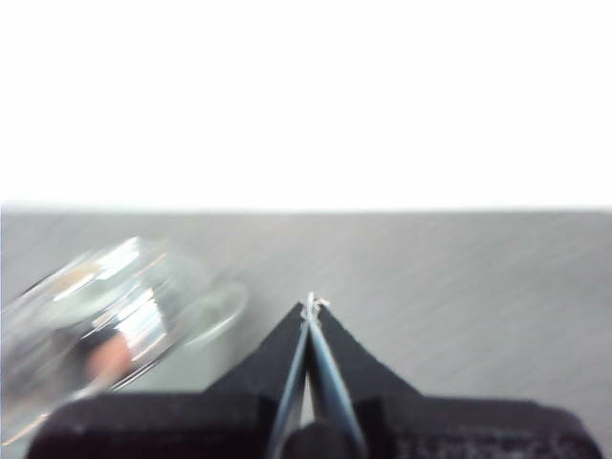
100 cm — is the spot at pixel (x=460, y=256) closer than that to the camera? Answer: yes
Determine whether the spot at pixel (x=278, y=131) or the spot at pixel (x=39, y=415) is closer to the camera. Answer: the spot at pixel (x=39, y=415)
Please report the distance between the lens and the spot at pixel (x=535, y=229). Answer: 73.4 cm
